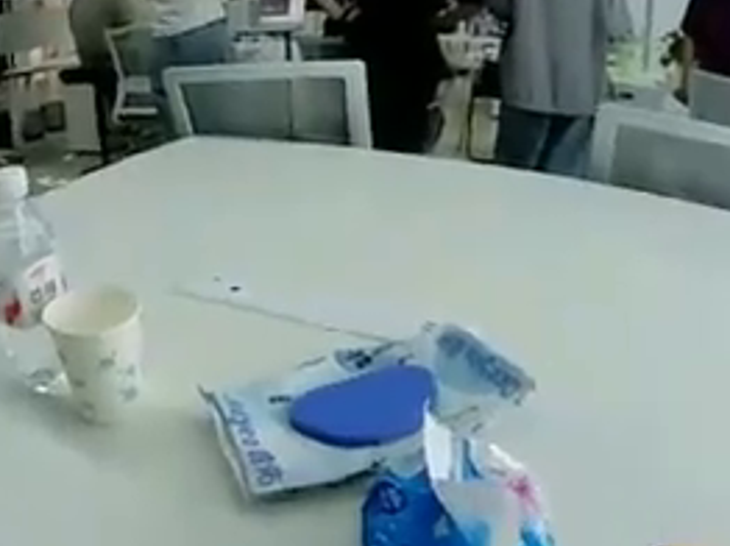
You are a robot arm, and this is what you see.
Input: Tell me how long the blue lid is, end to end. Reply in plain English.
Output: It measures roughly 0.104 m.
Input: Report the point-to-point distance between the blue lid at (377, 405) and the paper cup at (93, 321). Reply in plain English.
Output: About 0.214 m, straight-line.
